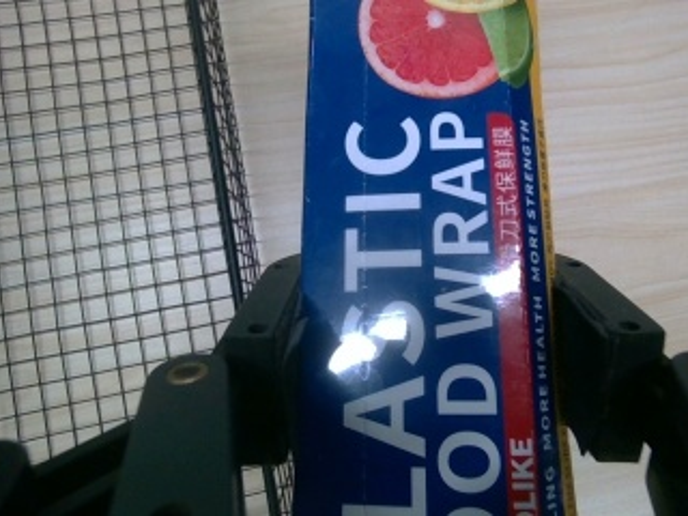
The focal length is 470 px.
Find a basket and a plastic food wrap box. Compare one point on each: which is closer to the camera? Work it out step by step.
Basket: at (61, 216), depth ≈ 24.4 cm
Plastic food wrap box: at (428, 267), depth ≈ 8.5 cm
Compare the depths: 8.5 < 24.4
Closer to the camera: plastic food wrap box
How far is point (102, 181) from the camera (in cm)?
24.7
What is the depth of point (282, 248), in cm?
25.2
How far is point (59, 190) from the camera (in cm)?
24.5
